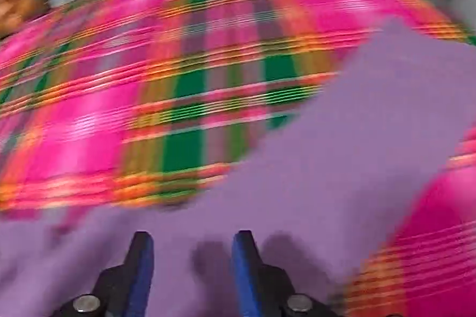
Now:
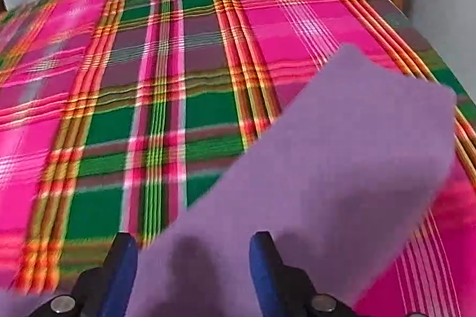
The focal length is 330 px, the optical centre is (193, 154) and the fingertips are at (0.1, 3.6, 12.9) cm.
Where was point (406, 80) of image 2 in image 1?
[443, 44]
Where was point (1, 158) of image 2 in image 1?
[86, 116]
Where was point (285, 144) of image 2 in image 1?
[342, 97]
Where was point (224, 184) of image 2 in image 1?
[291, 131]
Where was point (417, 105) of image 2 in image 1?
[456, 61]
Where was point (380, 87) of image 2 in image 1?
[420, 51]
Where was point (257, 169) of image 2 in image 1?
[318, 119]
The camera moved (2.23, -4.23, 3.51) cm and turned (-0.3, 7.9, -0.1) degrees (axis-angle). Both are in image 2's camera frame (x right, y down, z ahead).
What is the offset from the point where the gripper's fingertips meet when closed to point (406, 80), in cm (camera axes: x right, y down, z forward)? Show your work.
Same point in image 1: (443, 44)
Lens distortion: too large to triangulate
Estimated depth ~ 21.0 cm
Right of the camera ~ 16.3 cm
Down from the camera ~ -5.7 cm
From the fingertips = (right, down, depth) - fingertips = (16.3, -5.7, 21.0) - (0.1, 3.6, 12.9) = (16.2, -9.3, 8.1) cm
Would the fingertips close on that exact spot? no
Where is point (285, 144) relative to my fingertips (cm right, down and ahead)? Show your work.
Same point in image 1: (342, 97)
Lens distortion: too large to triangulate
Estimated depth ~ 19.7 cm
Right of the camera ~ 5.7 cm
Down from the camera ~ -0.7 cm
From the fingertips = (right, down, depth) - fingertips = (5.7, -0.7, 19.7) - (0.1, 3.6, 12.9) = (5.6, -4.3, 6.8) cm
Would the fingertips close on that exact spot? no
